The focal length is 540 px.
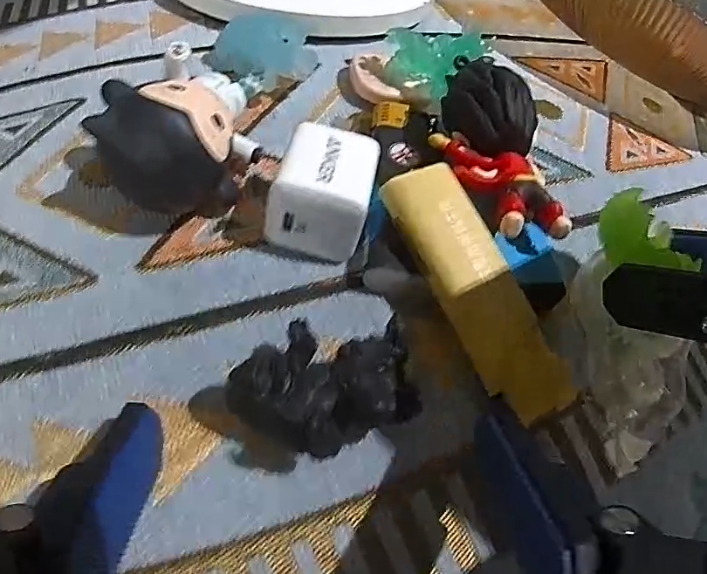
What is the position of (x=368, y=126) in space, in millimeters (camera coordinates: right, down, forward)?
(6, -61, 200)

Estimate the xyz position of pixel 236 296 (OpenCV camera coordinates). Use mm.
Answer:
(-32, 3, 146)

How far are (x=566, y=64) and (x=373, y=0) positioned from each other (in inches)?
4.89

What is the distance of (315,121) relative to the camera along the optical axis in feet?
0.64

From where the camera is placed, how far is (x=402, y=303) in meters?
0.16

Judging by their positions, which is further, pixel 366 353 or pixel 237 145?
pixel 237 145

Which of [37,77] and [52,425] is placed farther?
[37,77]

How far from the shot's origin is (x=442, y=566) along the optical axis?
116 millimetres

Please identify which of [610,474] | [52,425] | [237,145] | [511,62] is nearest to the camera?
[52,425]

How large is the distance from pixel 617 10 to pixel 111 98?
245 millimetres

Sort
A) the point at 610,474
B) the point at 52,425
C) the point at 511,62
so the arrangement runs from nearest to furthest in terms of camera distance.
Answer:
the point at 52,425 → the point at 610,474 → the point at 511,62

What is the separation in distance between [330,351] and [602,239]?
8.9 centimetres

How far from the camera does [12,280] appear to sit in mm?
132

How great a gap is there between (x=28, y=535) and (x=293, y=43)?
19.5 cm

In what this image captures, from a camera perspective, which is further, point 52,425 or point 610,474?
point 610,474

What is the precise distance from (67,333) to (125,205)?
47mm

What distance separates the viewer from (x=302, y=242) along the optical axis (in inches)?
6.04

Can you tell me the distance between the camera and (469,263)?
0.472 ft

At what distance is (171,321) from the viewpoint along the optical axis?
0.14m

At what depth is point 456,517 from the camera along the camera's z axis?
12.4 centimetres

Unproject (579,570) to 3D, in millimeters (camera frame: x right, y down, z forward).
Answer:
(35, 43, 68)

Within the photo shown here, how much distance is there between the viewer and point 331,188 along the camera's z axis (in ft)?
0.46
